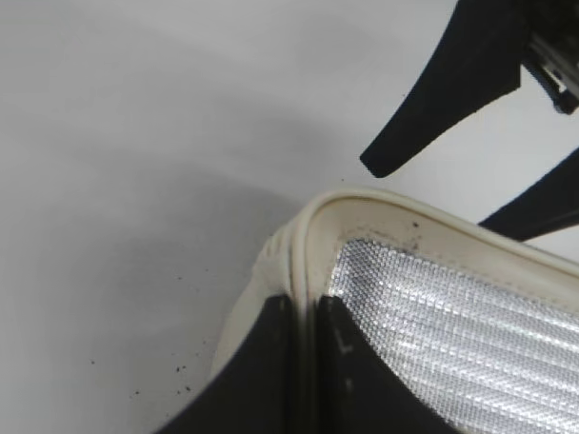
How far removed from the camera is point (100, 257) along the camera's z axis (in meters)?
0.258

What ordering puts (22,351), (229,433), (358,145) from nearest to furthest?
(229,433)
(22,351)
(358,145)

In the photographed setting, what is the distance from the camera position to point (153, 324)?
251 mm

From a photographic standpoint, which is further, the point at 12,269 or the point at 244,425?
the point at 12,269

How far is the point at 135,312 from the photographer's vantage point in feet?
0.826

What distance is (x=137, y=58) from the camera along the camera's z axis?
29.9 cm

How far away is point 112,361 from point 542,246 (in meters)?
0.263

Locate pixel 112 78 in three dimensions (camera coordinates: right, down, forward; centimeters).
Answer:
(-11.0, -8.6, 29.2)

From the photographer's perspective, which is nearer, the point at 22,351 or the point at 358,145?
the point at 22,351

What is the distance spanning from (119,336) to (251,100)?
0.529ft

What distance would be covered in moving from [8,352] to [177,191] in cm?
11.7

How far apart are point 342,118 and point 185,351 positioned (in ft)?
0.567

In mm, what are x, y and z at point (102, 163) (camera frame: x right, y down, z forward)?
(-109, -31, 274)

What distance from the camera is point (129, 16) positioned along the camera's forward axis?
1.006 ft

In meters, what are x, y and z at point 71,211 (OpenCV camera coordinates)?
(-0.121, -0.003, 0.263)

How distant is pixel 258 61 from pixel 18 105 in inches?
5.81

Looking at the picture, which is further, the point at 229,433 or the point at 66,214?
the point at 66,214

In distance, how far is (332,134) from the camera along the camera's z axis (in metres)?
0.303

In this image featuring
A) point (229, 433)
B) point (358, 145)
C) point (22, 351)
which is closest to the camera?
point (229, 433)

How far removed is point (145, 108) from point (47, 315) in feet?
0.427

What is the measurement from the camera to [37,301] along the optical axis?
24.6 cm

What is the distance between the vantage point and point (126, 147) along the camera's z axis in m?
0.280

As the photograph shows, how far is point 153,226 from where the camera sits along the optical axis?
26.7cm
